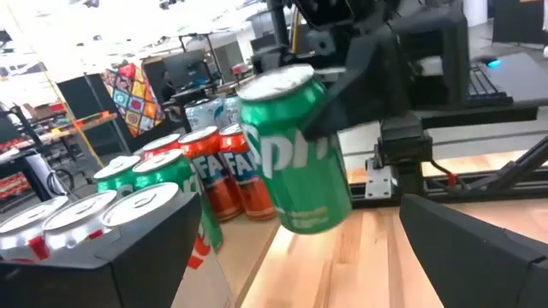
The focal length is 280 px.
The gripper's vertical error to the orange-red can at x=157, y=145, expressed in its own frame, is 0.059 m down.
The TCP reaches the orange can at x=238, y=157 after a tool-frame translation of 0.056 m left, 0.057 m down and 0.209 m forward.
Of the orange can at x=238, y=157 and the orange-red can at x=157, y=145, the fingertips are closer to the orange can.
